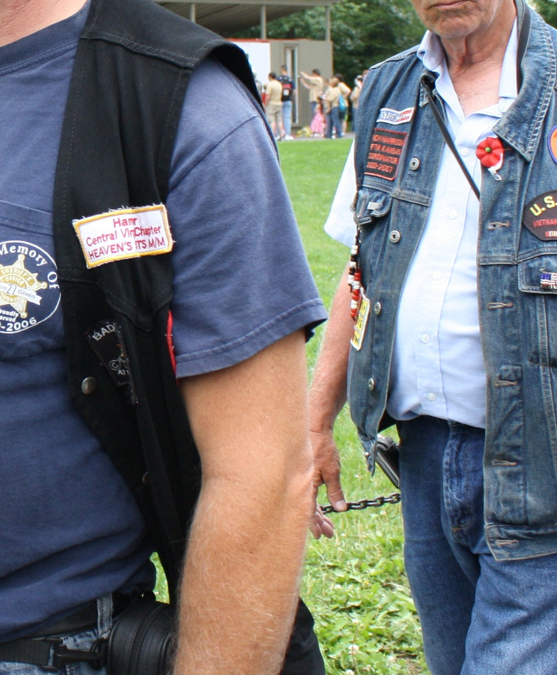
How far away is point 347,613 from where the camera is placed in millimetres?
4475

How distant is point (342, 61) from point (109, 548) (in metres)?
49.1

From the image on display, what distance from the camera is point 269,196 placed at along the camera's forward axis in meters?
1.68

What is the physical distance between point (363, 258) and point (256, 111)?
1.25m

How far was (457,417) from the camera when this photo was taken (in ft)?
8.90

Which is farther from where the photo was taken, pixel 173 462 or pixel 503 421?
pixel 503 421

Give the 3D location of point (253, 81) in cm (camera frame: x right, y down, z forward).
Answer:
(-4, -38, 176)

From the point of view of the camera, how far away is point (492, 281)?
103 inches

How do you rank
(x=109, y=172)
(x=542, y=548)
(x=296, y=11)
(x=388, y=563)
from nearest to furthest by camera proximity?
(x=109, y=172)
(x=542, y=548)
(x=388, y=563)
(x=296, y=11)

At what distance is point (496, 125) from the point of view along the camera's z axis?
268 centimetres

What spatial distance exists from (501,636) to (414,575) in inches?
14.6

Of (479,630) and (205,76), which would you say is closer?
(205,76)

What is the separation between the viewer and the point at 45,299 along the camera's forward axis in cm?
168

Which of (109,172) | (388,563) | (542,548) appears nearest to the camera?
(109,172)

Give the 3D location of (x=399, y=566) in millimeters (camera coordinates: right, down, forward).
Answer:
(475, 895, 4858)

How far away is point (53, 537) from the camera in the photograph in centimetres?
173

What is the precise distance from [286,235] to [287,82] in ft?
108

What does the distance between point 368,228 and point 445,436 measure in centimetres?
54

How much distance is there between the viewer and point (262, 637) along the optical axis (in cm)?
168

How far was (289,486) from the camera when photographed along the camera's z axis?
1.69m

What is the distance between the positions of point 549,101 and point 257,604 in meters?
1.46

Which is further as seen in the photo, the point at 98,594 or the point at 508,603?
the point at 508,603

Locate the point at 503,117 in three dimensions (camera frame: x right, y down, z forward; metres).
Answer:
(0.50, -0.49, 2.66)
